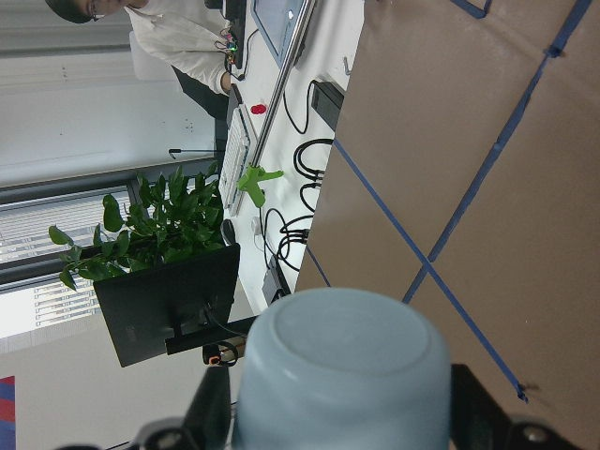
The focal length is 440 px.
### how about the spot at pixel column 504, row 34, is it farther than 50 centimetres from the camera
Nope.

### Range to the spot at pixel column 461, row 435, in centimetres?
13.4

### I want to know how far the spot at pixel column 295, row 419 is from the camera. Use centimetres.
12.0

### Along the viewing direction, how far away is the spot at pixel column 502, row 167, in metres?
0.377

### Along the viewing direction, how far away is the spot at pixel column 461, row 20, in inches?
15.1

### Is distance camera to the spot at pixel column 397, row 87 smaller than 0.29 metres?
Nope.

